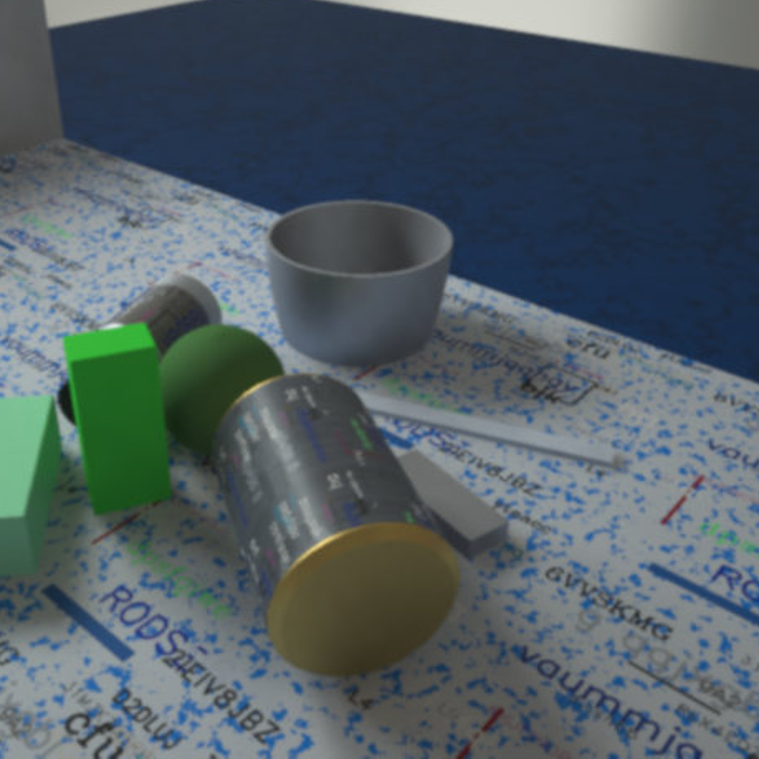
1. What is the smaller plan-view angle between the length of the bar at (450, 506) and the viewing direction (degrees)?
39
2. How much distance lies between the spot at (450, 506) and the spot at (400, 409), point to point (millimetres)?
91
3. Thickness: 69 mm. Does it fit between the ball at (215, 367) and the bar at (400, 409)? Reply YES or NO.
NO.
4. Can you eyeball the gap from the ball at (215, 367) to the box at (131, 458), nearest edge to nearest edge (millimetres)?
4
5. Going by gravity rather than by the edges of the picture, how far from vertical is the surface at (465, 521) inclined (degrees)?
89
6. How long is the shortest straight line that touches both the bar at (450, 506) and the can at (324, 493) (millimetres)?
15
